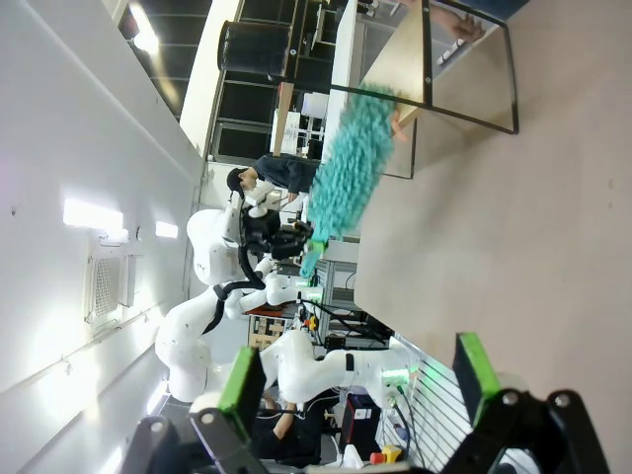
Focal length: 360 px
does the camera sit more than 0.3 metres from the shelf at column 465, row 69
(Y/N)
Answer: Y
